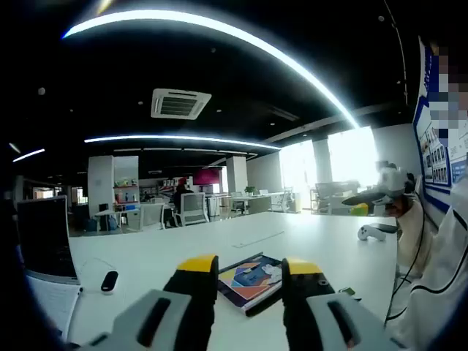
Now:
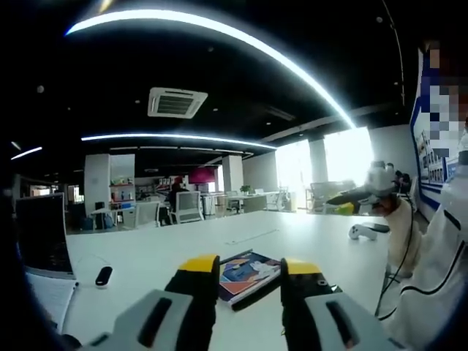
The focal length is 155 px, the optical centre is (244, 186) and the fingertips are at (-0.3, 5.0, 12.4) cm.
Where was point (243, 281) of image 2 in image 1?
[256, 286]
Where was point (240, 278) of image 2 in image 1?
[253, 283]
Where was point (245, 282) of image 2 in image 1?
[258, 287]
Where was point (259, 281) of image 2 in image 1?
[273, 285]
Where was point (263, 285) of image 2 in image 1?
[276, 290]
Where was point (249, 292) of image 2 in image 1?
[263, 298]
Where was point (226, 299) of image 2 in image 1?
[239, 305]
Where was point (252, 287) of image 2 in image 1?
[266, 292]
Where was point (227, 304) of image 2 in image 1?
[240, 310]
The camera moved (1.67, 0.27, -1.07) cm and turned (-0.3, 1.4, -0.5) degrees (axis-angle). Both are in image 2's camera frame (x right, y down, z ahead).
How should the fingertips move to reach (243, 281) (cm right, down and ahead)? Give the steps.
Same point in image 1: (256, 286)
Lens distortion: too large to triangulate
Depth ≈ 30.7 cm
Right of the camera ≈ -0.2 cm
Down from the camera ≈ 22.0 cm
Offset = (right, down, depth) - fingertips = (-0.2, 22.0, 30.7) - (-0.3, 5.0, 12.4) = (0.1, 17.0, 18.3) cm
If I closed now, would that point be between the fingertips? no
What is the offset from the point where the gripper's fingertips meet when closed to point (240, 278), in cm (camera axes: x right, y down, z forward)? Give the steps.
Same point in image 1: (253, 283)
Lens distortion: too large to triangulate
Depth ≈ 32.1 cm
Right of the camera ≈ -0.9 cm
Down from the camera ≈ 22.1 cm
Offset = (right, down, depth) - fingertips = (-0.9, 22.1, 32.1) - (-0.3, 5.0, 12.4) = (-0.6, 17.1, 19.7) cm
If I closed now, would that point be between the fingertips? no
